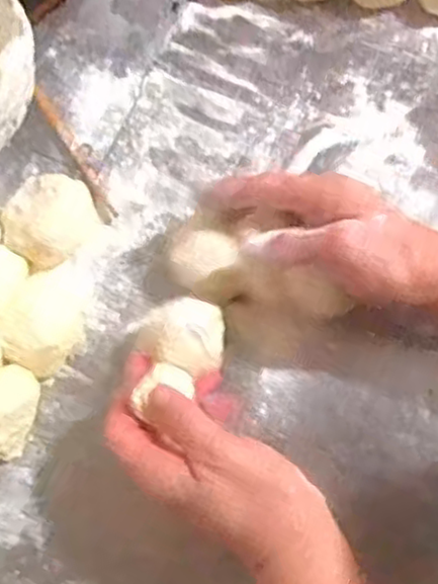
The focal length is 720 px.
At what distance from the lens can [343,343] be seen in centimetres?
44.0

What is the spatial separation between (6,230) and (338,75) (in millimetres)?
247

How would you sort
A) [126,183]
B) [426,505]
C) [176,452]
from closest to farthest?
[176,452] → [426,505] → [126,183]

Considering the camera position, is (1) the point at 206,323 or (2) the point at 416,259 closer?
(2) the point at 416,259

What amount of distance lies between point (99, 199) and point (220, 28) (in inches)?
6.05

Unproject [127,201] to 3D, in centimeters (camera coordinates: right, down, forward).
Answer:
(-6.0, -6.0, 48.6)

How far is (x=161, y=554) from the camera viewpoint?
42.8 cm

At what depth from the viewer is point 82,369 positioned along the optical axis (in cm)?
45.9

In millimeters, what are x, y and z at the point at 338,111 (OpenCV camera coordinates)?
(82, -123, 491)

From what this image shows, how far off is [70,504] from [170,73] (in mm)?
295

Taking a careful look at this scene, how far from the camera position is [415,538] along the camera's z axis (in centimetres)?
40.8

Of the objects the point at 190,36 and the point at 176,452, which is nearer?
the point at 176,452

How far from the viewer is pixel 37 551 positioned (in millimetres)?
430

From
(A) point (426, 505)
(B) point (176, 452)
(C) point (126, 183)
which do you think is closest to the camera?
(B) point (176, 452)

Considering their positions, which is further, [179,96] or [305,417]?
[179,96]

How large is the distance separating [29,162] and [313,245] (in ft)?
0.740

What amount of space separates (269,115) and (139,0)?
0.431 feet

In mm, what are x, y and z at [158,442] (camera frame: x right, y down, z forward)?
(-31, 78, 372)

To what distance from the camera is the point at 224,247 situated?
43.3 centimetres

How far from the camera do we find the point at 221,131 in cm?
49.7

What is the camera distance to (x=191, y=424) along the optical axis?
36.3 centimetres

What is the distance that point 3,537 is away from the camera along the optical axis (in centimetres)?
43.4

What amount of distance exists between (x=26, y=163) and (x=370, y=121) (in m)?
0.235
